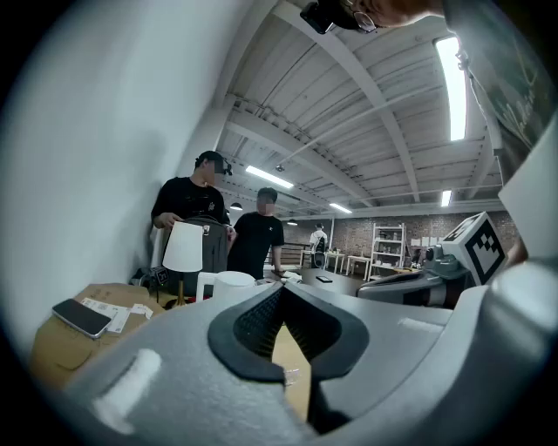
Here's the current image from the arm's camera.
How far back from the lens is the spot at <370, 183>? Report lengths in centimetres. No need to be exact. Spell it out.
three hundred nine centimetres
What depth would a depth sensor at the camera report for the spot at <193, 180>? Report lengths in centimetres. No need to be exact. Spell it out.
seventy-nine centimetres
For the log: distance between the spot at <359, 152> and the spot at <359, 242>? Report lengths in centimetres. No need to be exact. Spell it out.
three hundred forty-six centimetres
